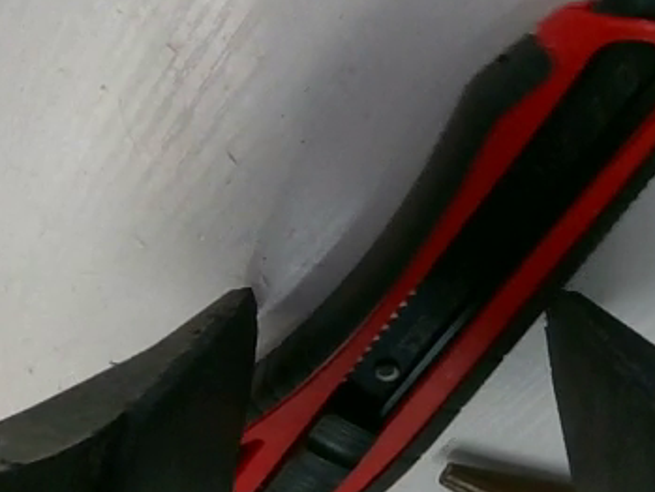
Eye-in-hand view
<question>Which of point x=213, y=4 and point x=274, y=485 is at the front, depth-wise?</question>
<answer>Point x=213, y=4 is closest.</answer>
<question>i need the depth for point x=134, y=42</question>
<answer>It's 13.0 centimeters away.</answer>
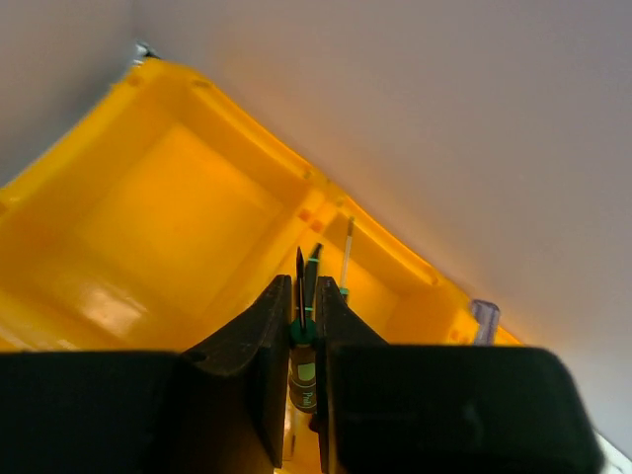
<question>Which of point x=66, y=117 and point x=597, y=219 is at the front, depth-wise?</question>
<answer>Point x=597, y=219 is closest.</answer>
<question>i need the depth for point x=108, y=30</question>
<answer>It's 23.1 centimeters away.</answer>
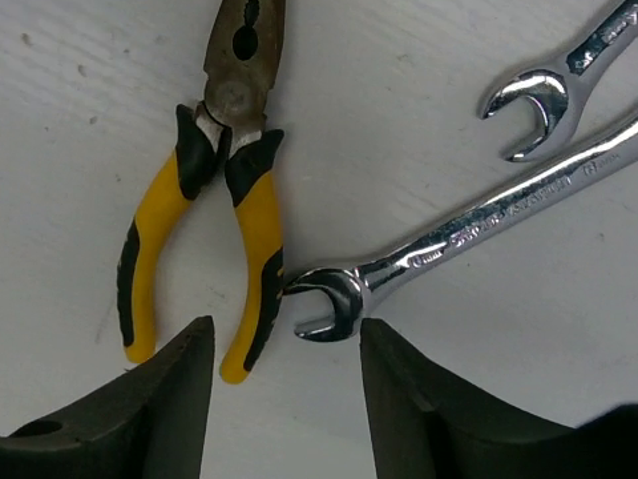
<question>Which of point x=129, y=31 and point x=118, y=437 is at the front, depth-wise?</question>
<answer>Point x=118, y=437 is closest.</answer>
<question>i need the depth for point x=339, y=331</question>
<answer>It's 19.5 centimeters away.</answer>
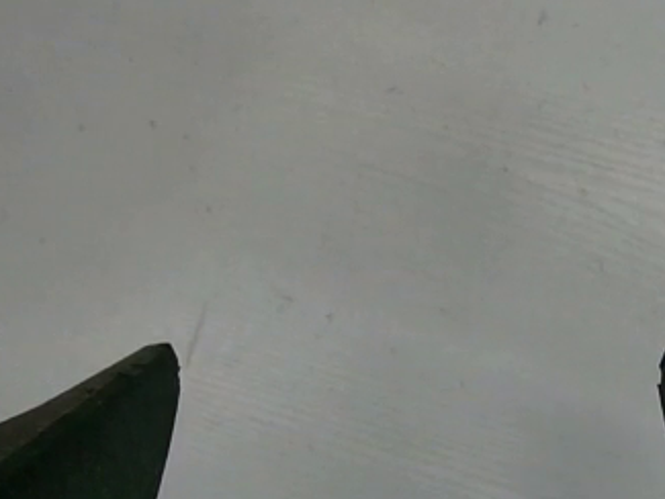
<question>Which of point x=99, y=424 and point x=37, y=168 is at the front, depth-wise?</question>
<answer>Point x=99, y=424 is closest.</answer>
<question>i need the depth for point x=215, y=363</question>
<answer>It's 37.0 centimeters away.</answer>
